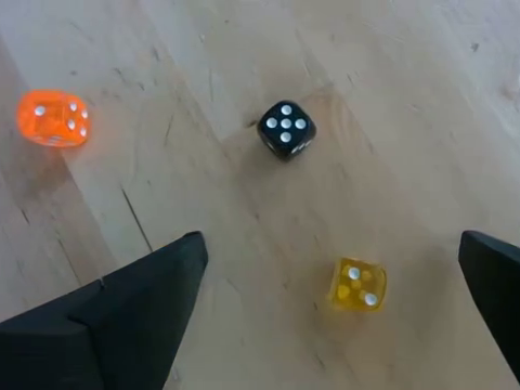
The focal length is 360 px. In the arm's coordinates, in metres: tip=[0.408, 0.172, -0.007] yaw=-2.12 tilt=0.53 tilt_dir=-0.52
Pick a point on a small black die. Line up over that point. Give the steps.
Small black die: pixel (285, 124)
Where the gripper would land: (341, 252)
Gap right in the picture ~ -0.017 m
Gap up in the picture ~ 0.038 m
Picture right, in the arm's axes = (cos(yaw), sin(yaw)) = (cos(-2.12), sin(-2.12)) = (-0.522, -0.853)
Picture up, in the arm's axes = (-sin(yaw), cos(yaw)) = (0.853, -0.522)
Move = gap right * picture right + gap up * picture up = -0.017 * (-0.522, -0.853) + 0.038 * (0.853, -0.522) = (0.041, -0.005) m
Target = tip + move = (0.408, 0.172) + (0.041, -0.005) = (0.449, 0.167) m
Distance to move = sqrt(0.041**2 + (-0.005)**2) = 0.041 m
Lined up to begin with (within 0.02 m)? 0.041 >= 0.02, so no
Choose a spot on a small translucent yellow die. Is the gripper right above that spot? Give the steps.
Small translucent yellow die: pixel (358, 287)
Where the gripper would land: (341, 252)
Gap right in the picture ~ 0.004 m
Gap up in the picture ~ -0.010 m
Picture right, in the arm's axes = (cos(yaw), sin(yaw)) = (cos(-2.12), sin(-2.12)) = (-0.522, -0.853)
Picture up, in the arm's axes = (-sin(yaw), cos(yaw)) = (0.853, -0.522)
Move = gap right * picture right + gap up * picture up = 0.004 * (-0.522, -0.853) + (-0.010) * (0.853, -0.522) = (-0.011, 0.002) m
Target = tip + move = (0.408, 0.172) + (-0.011, 0.002) = (0.397, 0.174) m
Distance to move = sqrt((-0.011)**2 + 0.002**2) = 0.011 m
Lined up (within 0.02 m)? 0.011 < 0.02, so yes
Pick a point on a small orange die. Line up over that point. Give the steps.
Small orange die: pixel (52, 109)
Where the gripper would land: (341, 252)
Gap right in the picture ~ -0.086 m
Gap up in the picture ~ 0.041 m
Picture right, in the arm's axes = (cos(yaw), sin(yaw)) = (cos(-2.12), sin(-2.12)) = (-0.522, -0.853)
Picture up, in the arm's axes = (-sin(yaw), cos(yaw)) = (0.853, -0.522)
Move = gap right * picture right + gap up * picture up = -0.086 * (-0.522, -0.853) + 0.041 * (0.853, -0.522) = (0.080, 0.052) m
Target = tip + move = (0.408, 0.172) + (0.080, 0.052) = (0.488, 0.224) m
Distance to move = sqrt(0.080**2 + 0.052**2) = 0.095 m
Lined up to begin with (within 0.02 m)? 0.095 >= 0.02, so no
